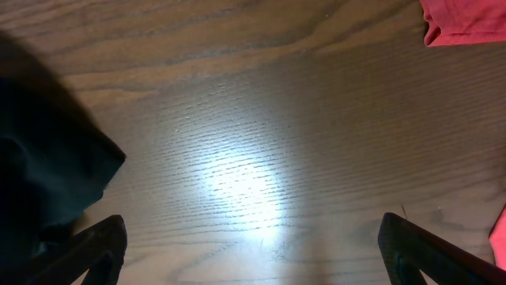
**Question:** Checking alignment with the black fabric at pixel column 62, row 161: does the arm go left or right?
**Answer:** left

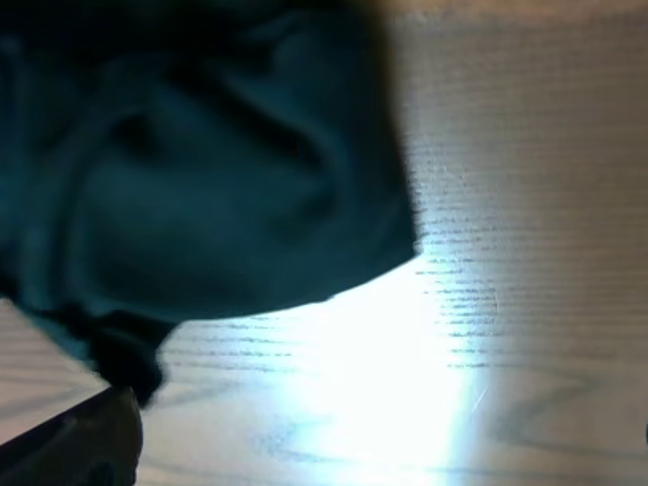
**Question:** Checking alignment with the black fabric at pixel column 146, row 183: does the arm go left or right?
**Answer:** left

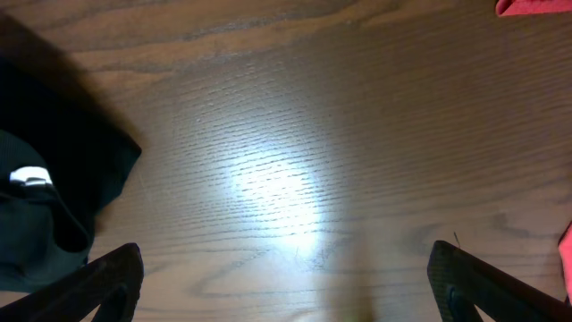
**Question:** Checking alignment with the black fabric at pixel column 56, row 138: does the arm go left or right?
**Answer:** left

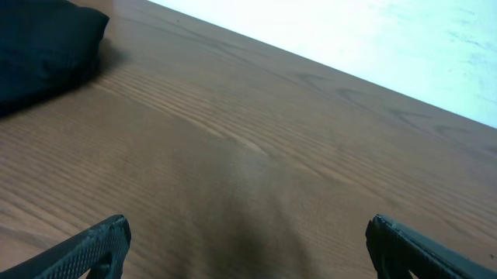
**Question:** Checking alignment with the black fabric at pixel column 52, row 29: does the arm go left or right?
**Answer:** left

